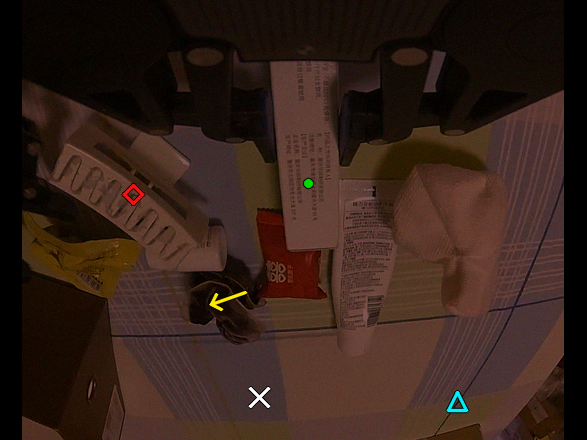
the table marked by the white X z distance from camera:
13.3 in
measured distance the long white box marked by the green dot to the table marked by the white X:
11.1 in
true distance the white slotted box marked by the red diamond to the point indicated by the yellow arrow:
3.5 in
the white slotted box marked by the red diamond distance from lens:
6.0 in
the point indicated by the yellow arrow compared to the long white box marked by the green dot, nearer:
The long white box marked by the green dot
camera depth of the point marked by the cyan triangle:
14.3 in
